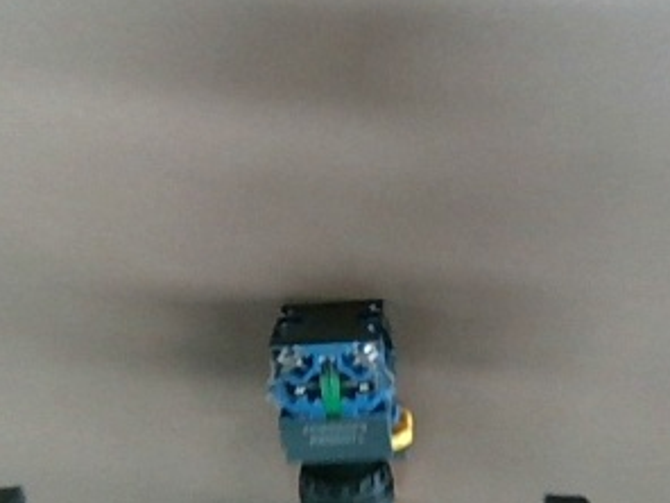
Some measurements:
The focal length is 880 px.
### If I'm looking through this camera, how far away is the button at (345, 463), in cm? Just the number.
26.6

### what's the real distance the button at (345, 463) to the surface at (204, 84)
Give it in cm. Just the number.
11.9

### Which is the closer of the two, the surface at (533, 1) or the surface at (112, 345)?
surface at (533, 1)

### Range to the surface at (175, 143), in cm? Just the number.
25.6

### Depth to the surface at (322, 125), please. Give it in cm. Just the number.
25.1

### how far apart the surface at (112, 345) and the surface at (437, 279)
Give it in cm. Just the number.
10.5

